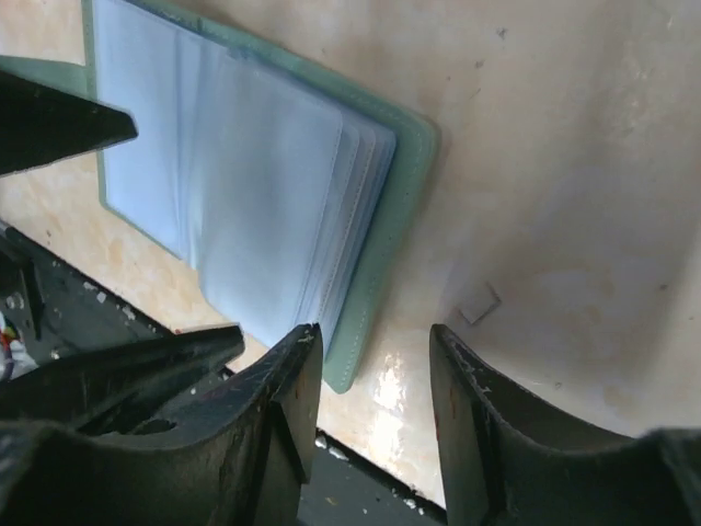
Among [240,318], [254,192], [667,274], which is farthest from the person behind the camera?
[240,318]

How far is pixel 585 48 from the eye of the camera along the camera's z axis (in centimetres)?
10.2

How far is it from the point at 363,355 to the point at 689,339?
10.4 cm

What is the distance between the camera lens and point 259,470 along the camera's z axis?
7.2 cm

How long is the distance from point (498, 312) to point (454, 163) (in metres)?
0.044

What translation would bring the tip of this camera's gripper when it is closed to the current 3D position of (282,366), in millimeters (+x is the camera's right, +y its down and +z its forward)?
(-22, 1, -45)

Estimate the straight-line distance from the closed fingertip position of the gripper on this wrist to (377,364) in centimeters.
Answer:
2.8

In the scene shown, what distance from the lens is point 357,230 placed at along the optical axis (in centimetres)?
14.7

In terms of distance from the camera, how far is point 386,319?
0.163m

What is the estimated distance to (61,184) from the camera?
29.9 centimetres

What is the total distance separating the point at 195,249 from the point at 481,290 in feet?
0.414

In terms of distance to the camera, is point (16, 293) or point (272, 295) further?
point (16, 293)

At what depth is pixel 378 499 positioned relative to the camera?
19.0 cm

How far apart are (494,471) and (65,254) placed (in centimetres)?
34.3

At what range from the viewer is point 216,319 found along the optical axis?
9.11 inches

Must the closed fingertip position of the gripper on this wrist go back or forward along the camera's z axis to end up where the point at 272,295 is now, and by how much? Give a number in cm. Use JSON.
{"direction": "forward", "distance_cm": 2.8}

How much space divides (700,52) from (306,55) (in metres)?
0.108

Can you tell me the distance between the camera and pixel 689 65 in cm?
9.1

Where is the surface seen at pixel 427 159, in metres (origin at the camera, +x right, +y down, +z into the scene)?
(0.022, -0.030, 0.135)

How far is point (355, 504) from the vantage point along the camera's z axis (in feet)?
0.656

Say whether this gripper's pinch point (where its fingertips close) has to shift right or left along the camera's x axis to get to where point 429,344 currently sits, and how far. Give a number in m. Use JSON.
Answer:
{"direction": "right", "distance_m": 0.019}

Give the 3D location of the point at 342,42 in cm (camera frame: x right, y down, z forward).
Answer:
(-0.2, -6.6, 14.2)

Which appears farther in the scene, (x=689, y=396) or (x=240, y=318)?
(x=240, y=318)

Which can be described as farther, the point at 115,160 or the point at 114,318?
the point at 114,318

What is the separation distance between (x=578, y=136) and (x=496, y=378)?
6.0 centimetres

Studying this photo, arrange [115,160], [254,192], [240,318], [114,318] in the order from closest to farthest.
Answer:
[254,192]
[240,318]
[115,160]
[114,318]

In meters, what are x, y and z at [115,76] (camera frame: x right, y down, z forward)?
(-0.091, -0.073, 0.191)
